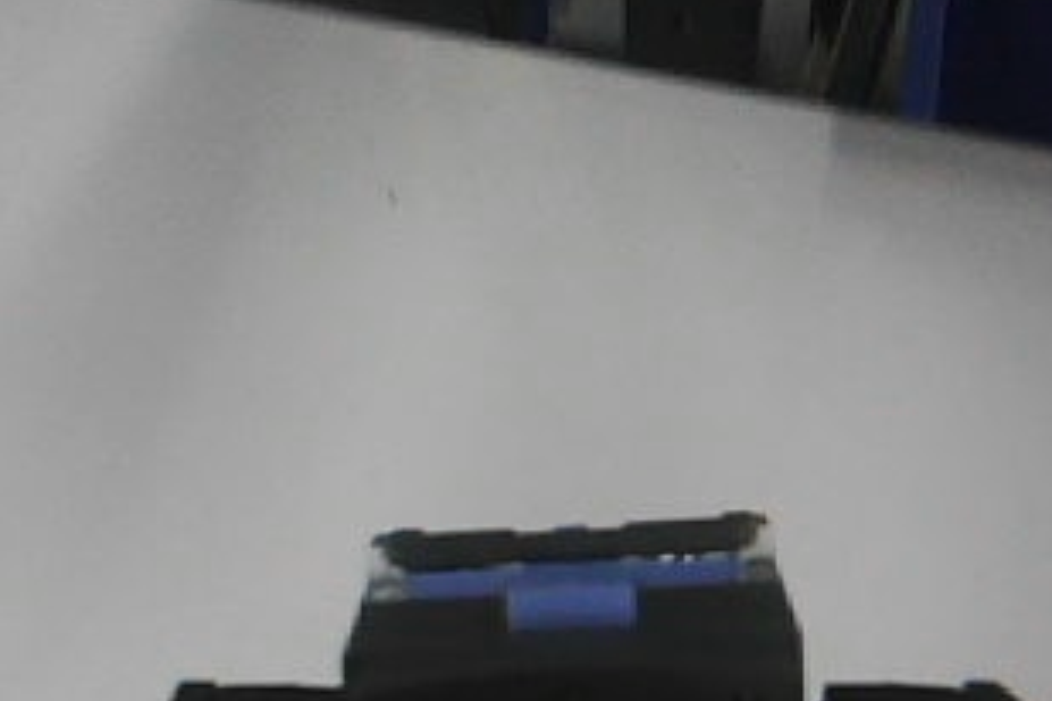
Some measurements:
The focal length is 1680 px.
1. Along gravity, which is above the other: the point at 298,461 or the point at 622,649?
point at 622,649
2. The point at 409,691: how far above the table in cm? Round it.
29
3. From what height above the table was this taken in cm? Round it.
39
